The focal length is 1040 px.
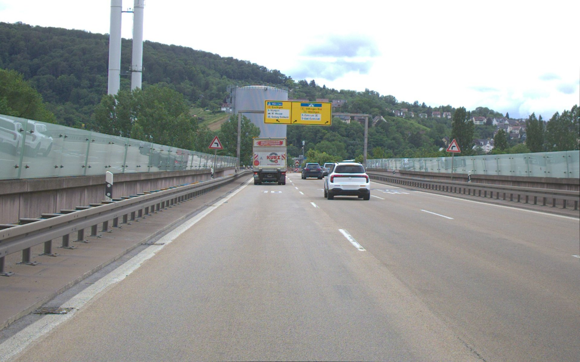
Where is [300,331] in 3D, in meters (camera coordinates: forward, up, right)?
(9.63, -1.42, 0.12)

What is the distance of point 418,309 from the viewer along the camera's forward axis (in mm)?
11079

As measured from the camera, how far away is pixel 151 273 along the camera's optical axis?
14468 millimetres

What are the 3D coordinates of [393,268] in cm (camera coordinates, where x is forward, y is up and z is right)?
(1550, -136, 158)

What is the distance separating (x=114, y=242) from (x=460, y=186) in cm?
3928

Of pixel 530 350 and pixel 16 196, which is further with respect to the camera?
pixel 16 196

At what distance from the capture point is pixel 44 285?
40.2ft

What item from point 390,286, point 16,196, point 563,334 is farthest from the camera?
point 16,196

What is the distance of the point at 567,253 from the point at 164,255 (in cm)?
725

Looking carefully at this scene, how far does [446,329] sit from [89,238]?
9565 mm

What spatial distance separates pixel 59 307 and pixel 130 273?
3449 mm

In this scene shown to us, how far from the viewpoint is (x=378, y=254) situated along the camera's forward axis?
1814 cm

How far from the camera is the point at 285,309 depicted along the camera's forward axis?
36.0ft

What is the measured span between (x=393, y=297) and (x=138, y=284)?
3.30 meters

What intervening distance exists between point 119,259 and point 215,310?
5.27 meters

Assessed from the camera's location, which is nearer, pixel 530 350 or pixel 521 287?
pixel 530 350

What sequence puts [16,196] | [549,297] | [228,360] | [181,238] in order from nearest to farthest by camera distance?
[228,360], [549,297], [16,196], [181,238]

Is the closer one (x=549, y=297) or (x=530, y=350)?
(x=530, y=350)

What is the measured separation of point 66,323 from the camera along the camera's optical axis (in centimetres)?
998

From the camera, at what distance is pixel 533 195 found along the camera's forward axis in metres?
39.8

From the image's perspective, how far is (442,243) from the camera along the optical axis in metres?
20.4

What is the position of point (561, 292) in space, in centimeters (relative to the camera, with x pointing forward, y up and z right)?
(1278, -142, 337)

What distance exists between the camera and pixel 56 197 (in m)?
19.4
